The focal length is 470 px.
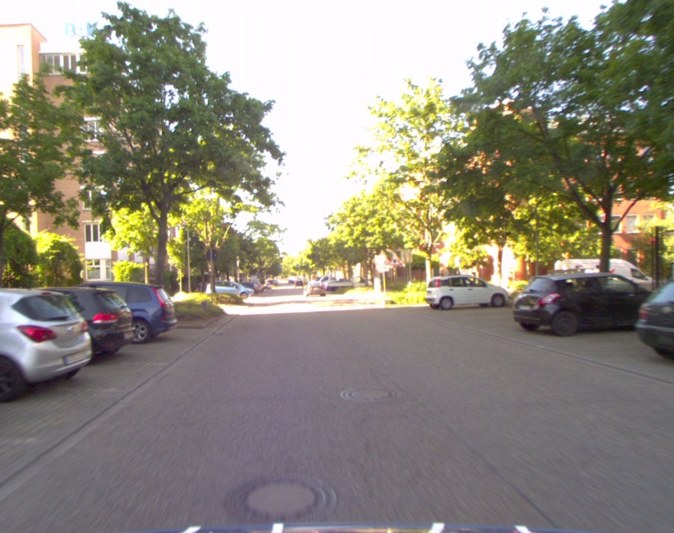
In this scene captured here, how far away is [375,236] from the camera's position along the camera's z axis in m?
47.1

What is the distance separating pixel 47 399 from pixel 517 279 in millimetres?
51761

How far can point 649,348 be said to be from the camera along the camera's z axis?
26.9 ft

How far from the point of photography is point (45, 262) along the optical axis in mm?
31919

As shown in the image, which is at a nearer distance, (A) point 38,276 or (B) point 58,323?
(B) point 58,323

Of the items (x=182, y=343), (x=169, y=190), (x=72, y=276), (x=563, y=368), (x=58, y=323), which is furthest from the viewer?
(x=72, y=276)

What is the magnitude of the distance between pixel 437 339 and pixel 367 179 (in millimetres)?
15412

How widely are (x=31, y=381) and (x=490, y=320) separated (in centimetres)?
1545

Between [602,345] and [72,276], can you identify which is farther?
[72,276]

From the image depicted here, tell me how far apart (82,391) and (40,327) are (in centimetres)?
149

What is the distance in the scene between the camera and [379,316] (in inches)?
832

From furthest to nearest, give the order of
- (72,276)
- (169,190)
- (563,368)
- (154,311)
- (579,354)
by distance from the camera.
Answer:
(72,276) > (169,190) > (154,311) > (579,354) > (563,368)

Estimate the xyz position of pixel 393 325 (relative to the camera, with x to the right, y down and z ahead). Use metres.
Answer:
(1.80, 2.11, 16.92)

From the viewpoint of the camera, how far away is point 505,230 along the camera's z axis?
29345 millimetres

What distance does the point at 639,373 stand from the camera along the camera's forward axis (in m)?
8.60

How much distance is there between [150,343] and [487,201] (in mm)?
13483

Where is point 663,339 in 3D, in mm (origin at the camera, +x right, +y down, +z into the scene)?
(5000, 1166, 8101)

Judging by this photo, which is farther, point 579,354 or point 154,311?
point 154,311

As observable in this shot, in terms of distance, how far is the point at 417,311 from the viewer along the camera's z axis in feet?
76.0

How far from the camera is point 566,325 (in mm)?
11856

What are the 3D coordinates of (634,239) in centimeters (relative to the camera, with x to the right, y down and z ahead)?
(3051, -264, 5443)

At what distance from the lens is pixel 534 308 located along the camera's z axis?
12285 mm

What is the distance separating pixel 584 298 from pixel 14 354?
39.3 feet
